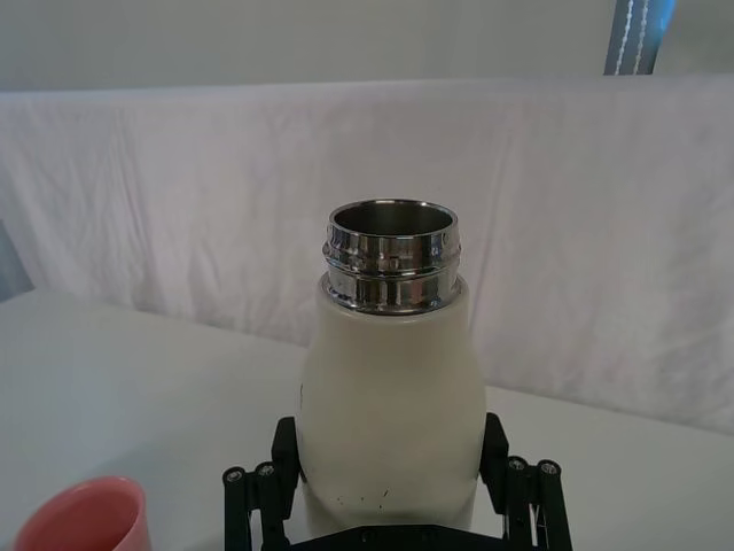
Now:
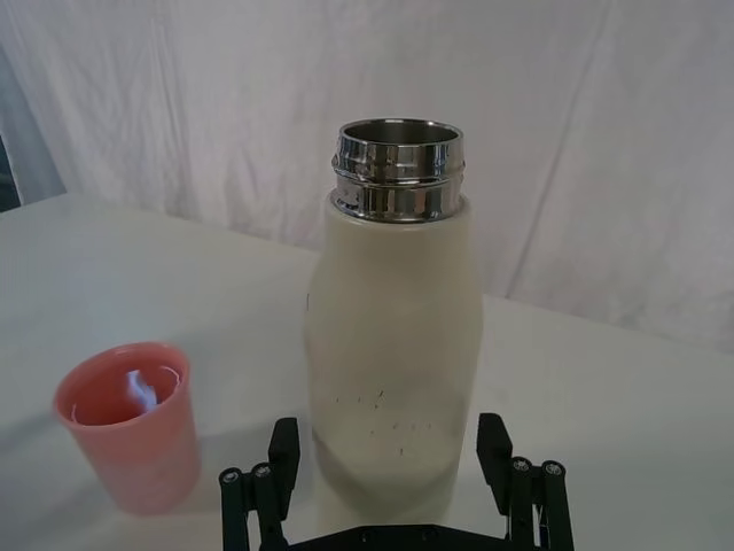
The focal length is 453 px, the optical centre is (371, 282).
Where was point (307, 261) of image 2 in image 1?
[269, 350]
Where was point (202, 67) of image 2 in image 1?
[160, 171]
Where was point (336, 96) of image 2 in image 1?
[286, 196]
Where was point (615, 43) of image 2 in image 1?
[523, 148]
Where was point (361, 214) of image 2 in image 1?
moved
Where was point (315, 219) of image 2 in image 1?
[277, 305]
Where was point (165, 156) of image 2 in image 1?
[130, 251]
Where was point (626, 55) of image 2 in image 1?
[534, 158]
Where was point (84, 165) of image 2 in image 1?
[50, 261]
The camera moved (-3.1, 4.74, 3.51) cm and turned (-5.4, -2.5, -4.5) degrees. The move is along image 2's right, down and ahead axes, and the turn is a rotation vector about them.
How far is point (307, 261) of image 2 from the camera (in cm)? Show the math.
Same point in image 1: (269, 350)
Lens distortion: small
Corrected for the turn = (269, 350) rotated by (5.4, 2.5, 4.5) degrees = (287, 299)
Disparity in y = 299 - 261 = 38 px
Pixels from centre = 299 - 282 = 17 px
Depth = (focal length * move down - pixels from centre * move ahead) / disparity = (453 * 4.74 - 17 * 3.51) / 38 = (2147.22 - 59.67) / 38 = 2087.55 / 38 = 54.9 cm
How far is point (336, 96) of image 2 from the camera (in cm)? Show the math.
Same point in image 1: (286, 196)
Lens distortion: small
Corrected for the turn = (286, 196) rotated by (5.4, 2.5, 4.5) degrees = (313, 146)
Disparity in y = 146 - 96 = 50 px
Pixels from centre = 146 - 282 = -136 px
Depth = (focal length * move down - pixels from centre * move ahead) / disparity = (453 * 4.74 - (-136) * 3.51) / 50 = (2147.22 - (-477.36)) / 50 = 2624.58 / 50 = 52.5 cm
